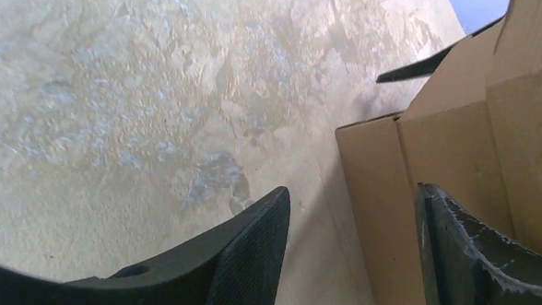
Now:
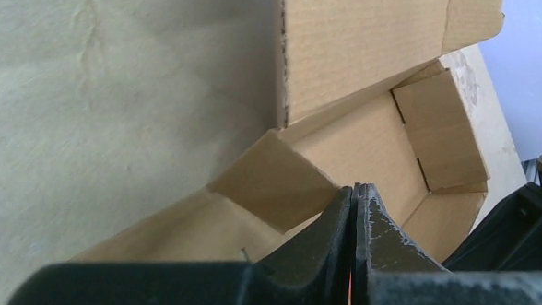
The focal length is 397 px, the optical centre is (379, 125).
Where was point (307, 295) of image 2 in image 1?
on the gripper
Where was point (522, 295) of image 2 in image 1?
on the gripper
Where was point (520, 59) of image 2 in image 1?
out of view
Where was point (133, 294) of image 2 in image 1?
on the gripper
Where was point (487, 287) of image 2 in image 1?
on the gripper
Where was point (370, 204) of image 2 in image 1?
on the gripper
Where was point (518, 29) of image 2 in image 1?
out of view
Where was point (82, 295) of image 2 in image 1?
on the gripper
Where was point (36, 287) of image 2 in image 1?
on the gripper
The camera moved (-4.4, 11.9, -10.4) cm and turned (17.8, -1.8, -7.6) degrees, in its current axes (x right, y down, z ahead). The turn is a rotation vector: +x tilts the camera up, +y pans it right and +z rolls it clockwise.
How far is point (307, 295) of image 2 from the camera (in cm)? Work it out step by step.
Same point in image 1: it moves with the camera, so can't triangulate
Depth by eye: about 4.1 cm
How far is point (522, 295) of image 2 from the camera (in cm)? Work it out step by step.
Same point in image 1: it moves with the camera, so can't triangulate
Depth by eye: about 3.2 cm
